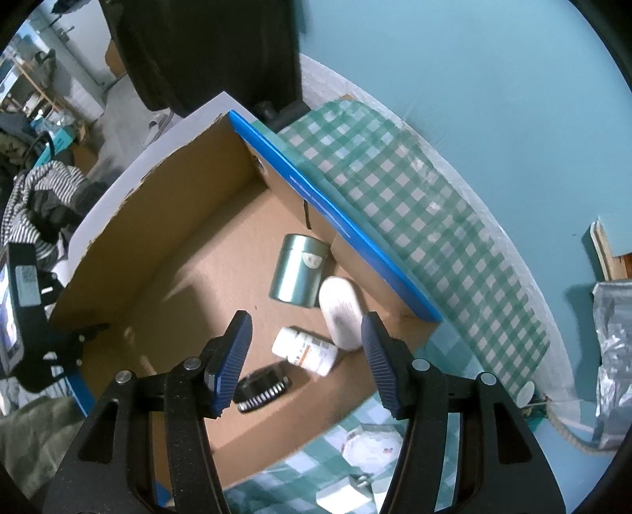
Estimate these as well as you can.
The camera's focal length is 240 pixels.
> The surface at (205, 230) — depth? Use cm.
25.9
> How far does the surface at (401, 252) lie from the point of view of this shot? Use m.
0.585
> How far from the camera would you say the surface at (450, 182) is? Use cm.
59.6
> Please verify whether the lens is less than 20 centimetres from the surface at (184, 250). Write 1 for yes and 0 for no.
0
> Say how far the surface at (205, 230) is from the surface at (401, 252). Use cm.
48.3
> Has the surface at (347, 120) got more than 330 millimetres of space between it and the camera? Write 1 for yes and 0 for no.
1
